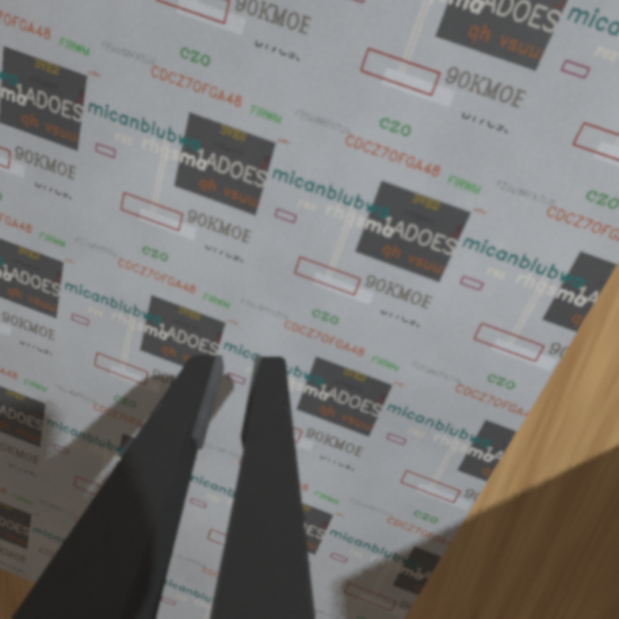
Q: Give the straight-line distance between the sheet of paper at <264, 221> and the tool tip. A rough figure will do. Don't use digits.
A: Thirty-nine millimetres
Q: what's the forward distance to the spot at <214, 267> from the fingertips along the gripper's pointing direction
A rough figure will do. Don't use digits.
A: Twenty-five millimetres
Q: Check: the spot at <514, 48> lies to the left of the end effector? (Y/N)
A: N
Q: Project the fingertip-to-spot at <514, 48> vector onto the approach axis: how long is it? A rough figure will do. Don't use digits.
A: Thirty-four millimetres
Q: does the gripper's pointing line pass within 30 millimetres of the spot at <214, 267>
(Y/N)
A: Y
